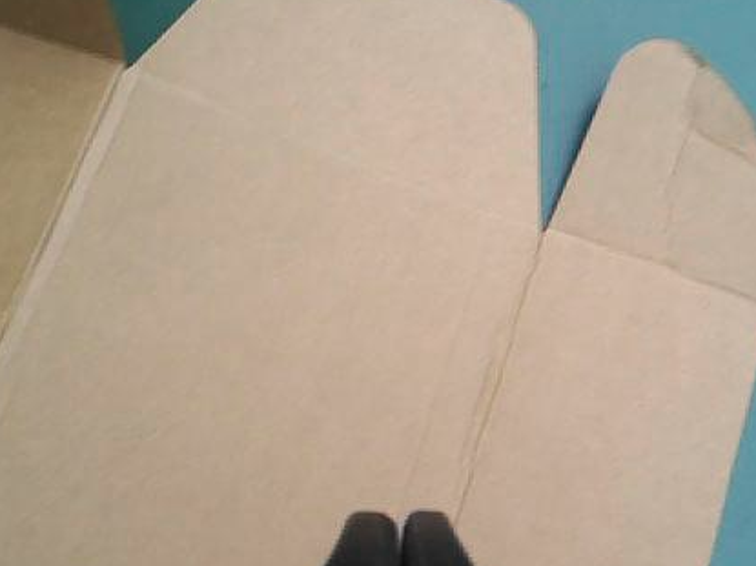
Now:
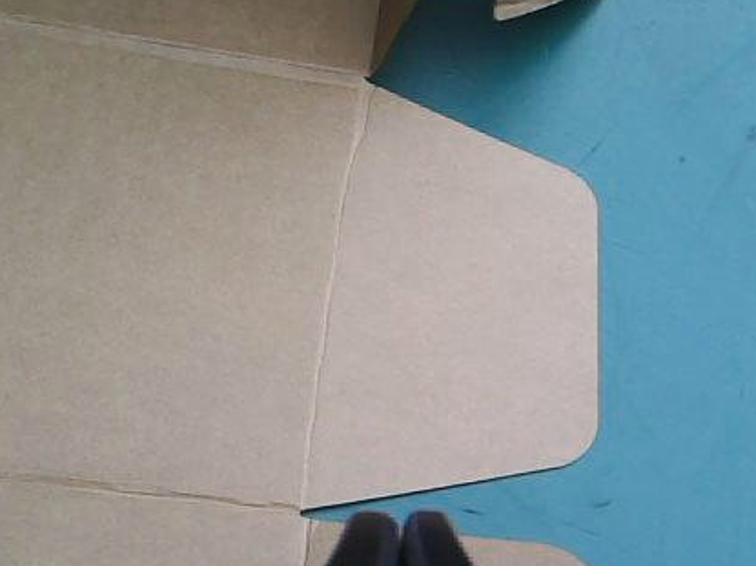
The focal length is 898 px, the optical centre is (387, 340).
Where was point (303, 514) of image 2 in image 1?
out of view
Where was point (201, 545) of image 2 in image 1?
out of view
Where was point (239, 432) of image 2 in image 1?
out of view
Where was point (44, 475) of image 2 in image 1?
out of view
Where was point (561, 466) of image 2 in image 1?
out of view
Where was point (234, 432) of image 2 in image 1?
out of view
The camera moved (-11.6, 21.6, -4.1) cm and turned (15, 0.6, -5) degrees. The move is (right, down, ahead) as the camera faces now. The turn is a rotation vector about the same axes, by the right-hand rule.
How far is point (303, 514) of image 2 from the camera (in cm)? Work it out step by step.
In image 1: out of view, so can't triangulate
Estimated depth ~ 28.5 cm
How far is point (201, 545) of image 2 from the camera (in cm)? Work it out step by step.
In image 1: out of view, so can't triangulate
Estimated depth ~ 27.6 cm
